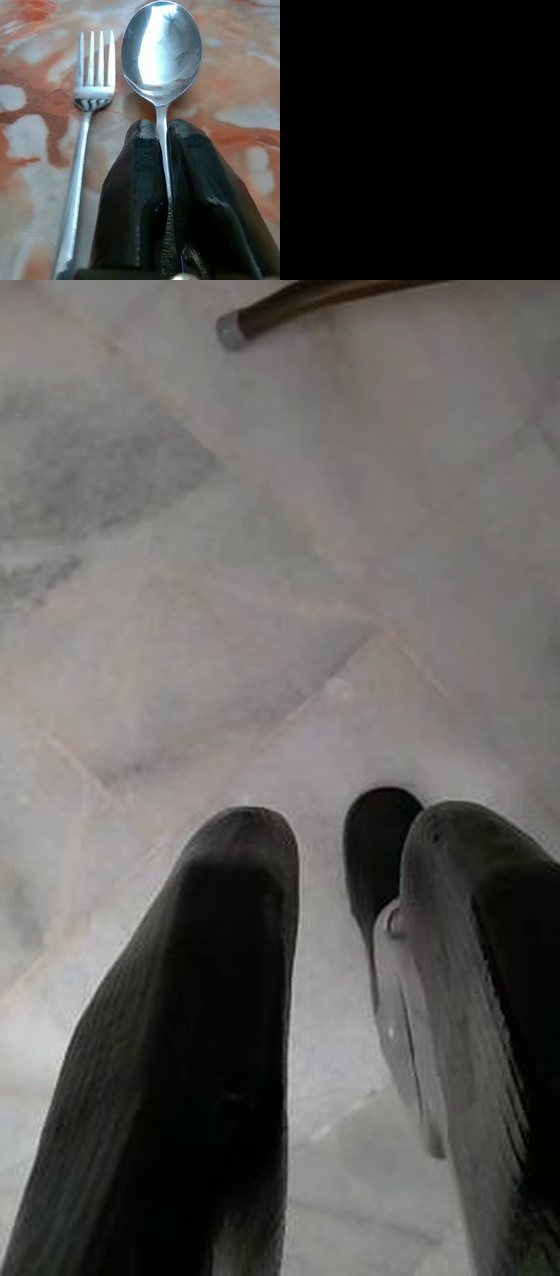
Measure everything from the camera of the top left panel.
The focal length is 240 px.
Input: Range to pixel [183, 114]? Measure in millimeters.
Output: 130 millimeters
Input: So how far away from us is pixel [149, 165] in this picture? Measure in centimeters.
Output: 6.4 centimeters
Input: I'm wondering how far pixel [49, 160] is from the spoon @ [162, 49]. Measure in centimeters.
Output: 8.6 centimeters
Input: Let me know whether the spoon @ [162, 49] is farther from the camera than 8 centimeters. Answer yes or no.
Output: Yes
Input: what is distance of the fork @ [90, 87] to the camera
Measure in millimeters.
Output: 135 millimeters
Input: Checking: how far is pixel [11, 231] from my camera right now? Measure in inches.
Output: 3.6 inches
